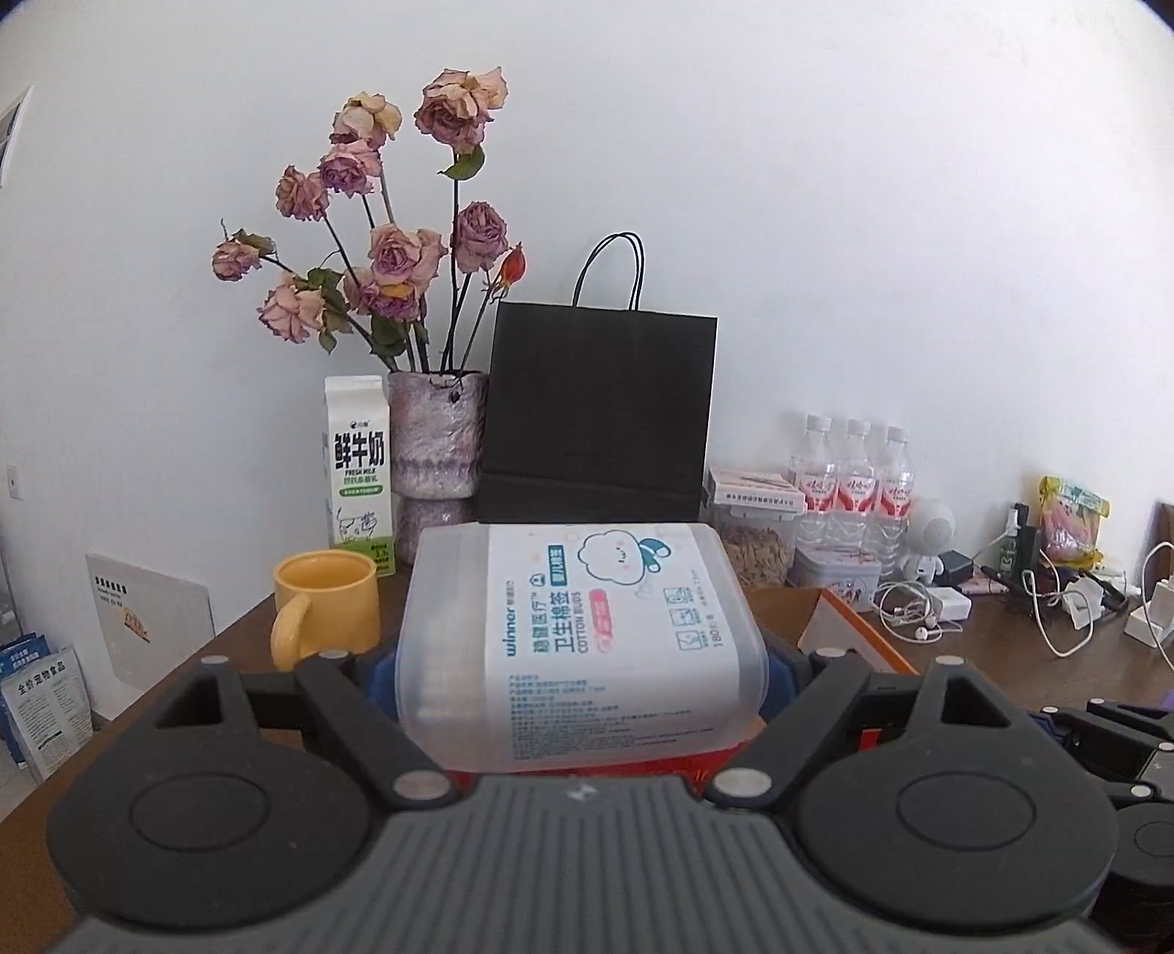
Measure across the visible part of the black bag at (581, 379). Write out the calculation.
Real size ≈ 24.6 cm
Endpoints: (491, 371), (710, 391)
Size in the image = √((710 − 491)² + (391 − 371)²) = 220 px
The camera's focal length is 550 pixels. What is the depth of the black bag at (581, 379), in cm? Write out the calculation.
Distance = focal length × real size ÷ size in the image = 550 × 24.6 ÷ 220 = 61.5 cm
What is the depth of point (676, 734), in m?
0.113
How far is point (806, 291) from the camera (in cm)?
66.0
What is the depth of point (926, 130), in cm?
58.6
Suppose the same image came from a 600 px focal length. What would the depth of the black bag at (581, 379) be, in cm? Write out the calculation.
Distance = focal length × real size ÷ size in the image = 600 × 24.6 ÷ 220 = 67.1 cm
